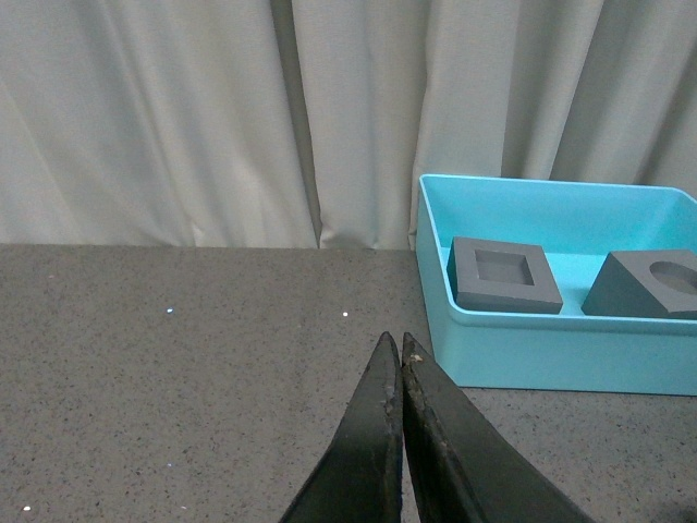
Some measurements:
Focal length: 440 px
Q: Does pixel column 373, row 65 appear closer to the camera than pixel column 667, row 307 in this picture? (Y/N)
A: N
Q: Does pixel column 110, row 435 appear closer to the camera than pixel column 610, row 136 in this picture? (Y/N)
A: Y
Q: Can you tell how far pixel column 147, row 50 is from the camera in centimetres?
A: The depth is 42.6 centimetres.
Q: I'd like the distance from the camera to pixel column 327, row 36. In centimetres, please.
A: It's roughly 40.0 centimetres from the lens.
